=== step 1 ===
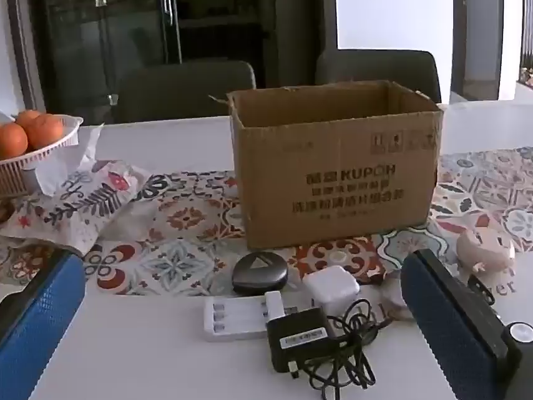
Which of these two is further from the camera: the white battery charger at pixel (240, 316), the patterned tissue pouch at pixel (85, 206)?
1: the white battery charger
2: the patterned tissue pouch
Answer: 2
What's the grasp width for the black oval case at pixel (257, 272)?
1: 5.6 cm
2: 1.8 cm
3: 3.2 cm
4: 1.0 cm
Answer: 1
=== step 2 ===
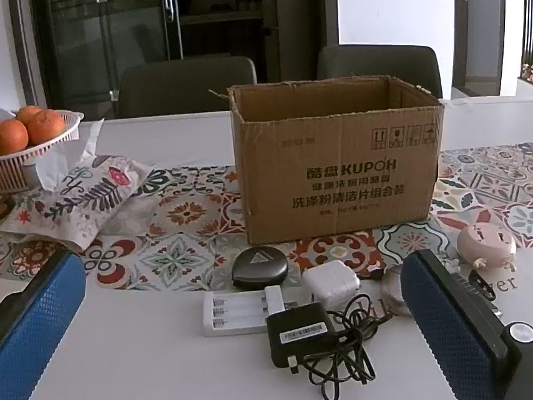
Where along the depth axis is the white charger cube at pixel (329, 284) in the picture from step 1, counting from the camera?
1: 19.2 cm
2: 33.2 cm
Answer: 2
